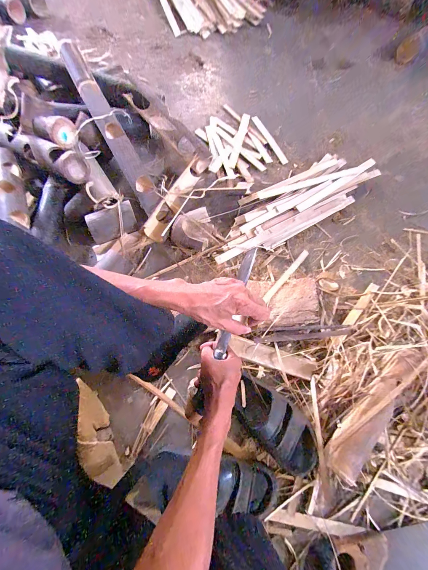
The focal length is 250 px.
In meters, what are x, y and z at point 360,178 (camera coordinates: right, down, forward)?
(0.455, -0.332, 0.765)

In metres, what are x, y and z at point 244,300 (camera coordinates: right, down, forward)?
(0.044, 0.022, 0.346)

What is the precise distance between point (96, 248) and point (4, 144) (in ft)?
1.456

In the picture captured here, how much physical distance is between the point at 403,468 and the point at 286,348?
331mm

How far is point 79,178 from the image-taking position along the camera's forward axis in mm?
681

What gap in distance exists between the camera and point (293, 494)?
0.505 meters

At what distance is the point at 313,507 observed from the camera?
19.44 inches

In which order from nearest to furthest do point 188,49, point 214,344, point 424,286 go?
point 214,344 < point 424,286 < point 188,49

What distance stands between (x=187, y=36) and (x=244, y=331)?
1.333 meters

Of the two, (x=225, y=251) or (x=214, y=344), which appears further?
(x=225, y=251)

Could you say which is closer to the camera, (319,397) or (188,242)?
(319,397)

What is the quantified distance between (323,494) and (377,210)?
750mm

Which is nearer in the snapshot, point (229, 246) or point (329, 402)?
point (329, 402)

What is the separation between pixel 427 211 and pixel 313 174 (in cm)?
35.5

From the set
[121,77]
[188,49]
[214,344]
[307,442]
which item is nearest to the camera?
[214,344]

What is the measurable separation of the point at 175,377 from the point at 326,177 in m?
0.725

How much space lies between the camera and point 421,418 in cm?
53.3

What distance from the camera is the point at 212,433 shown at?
326 millimetres

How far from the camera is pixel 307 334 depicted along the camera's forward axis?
1.964 feet

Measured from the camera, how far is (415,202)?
0.752 metres

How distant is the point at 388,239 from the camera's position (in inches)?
28.18

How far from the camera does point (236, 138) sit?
33.15 inches

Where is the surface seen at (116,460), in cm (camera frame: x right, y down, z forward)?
(-18.3, 32.9, 46.1)
